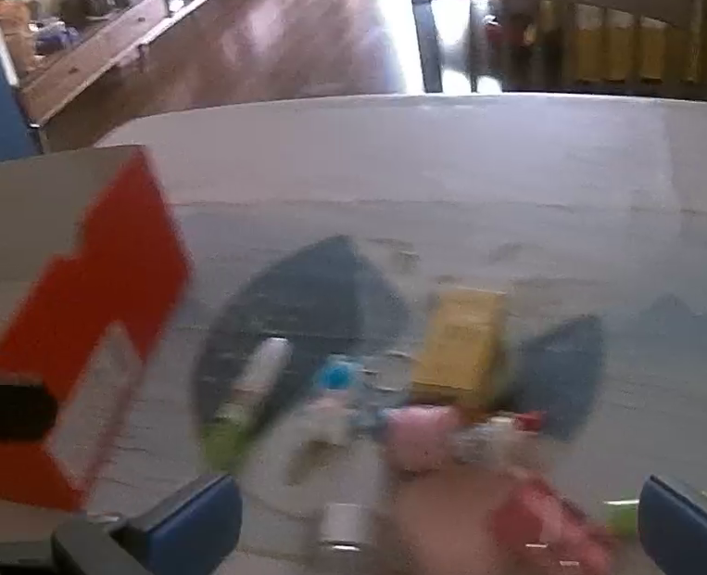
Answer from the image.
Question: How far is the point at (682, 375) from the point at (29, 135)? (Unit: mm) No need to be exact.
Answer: 2664mm.

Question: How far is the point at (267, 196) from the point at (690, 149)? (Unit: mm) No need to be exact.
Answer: 356mm.

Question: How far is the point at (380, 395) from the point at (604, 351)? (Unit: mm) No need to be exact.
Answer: 130mm.

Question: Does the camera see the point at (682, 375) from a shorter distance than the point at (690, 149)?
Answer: Yes.

